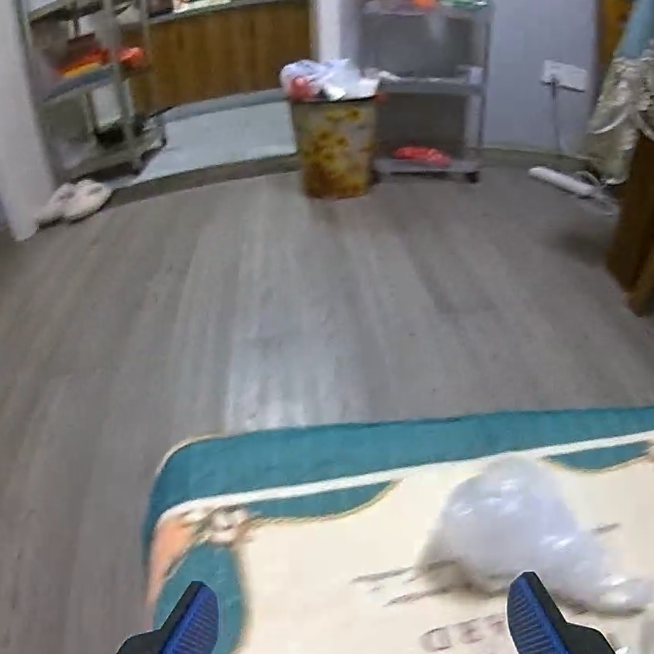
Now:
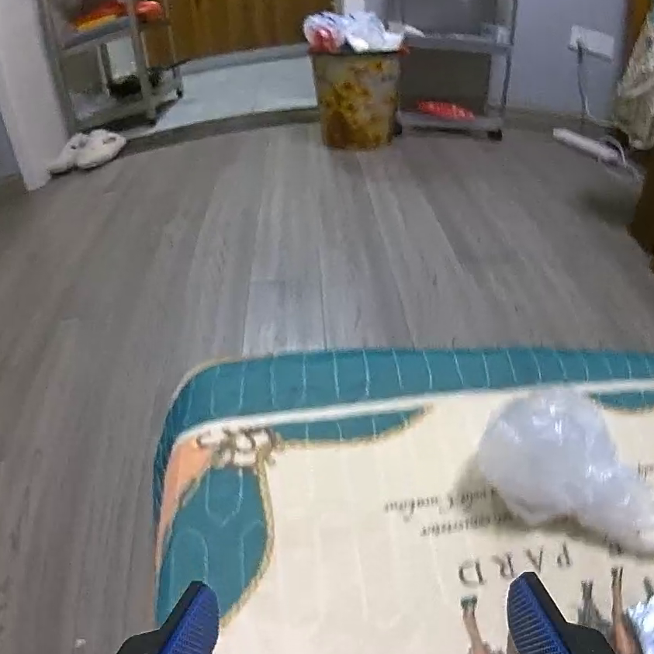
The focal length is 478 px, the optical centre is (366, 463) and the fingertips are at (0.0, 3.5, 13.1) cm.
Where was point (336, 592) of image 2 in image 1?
out of view
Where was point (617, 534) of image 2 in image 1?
[576, 596]
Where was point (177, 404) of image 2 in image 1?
[159, 481]
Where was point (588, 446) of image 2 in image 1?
[544, 519]
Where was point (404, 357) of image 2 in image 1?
[374, 429]
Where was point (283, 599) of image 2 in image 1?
out of view
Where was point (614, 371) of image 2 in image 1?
[578, 431]
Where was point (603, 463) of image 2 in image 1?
[561, 532]
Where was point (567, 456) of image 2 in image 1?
[524, 529]
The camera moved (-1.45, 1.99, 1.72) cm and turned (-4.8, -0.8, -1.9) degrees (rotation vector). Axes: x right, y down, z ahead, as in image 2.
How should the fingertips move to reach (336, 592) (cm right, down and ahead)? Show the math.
In image 1: out of view, so can't triangulate
Estimated depth ≈ 22.0 cm
Right of the camera ≈ -1.4 cm
Down from the camera ≈ 6.1 cm
From the fingertips = (right, down, depth) − fingertips = (-1.4, 6.1, 22.0) − (0.0, 3.5, 13.1) = (-1.4, 2.6, 8.9) cm
Between the fingers? no
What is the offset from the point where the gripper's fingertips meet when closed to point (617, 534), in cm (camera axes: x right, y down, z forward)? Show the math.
In image 1: (576, 596)
Lens distortion: too large to triangulate
Estimated depth ≈ 22.6 cm
Right of the camera ≈ 13.3 cm
Down from the camera ≈ 3.7 cm
From the fingertips = (right, down, depth) − fingertips = (13.3, 3.7, 22.6) − (0.0, 3.5, 13.1) = (13.3, 0.2, 9.5) cm
Between the fingers? no
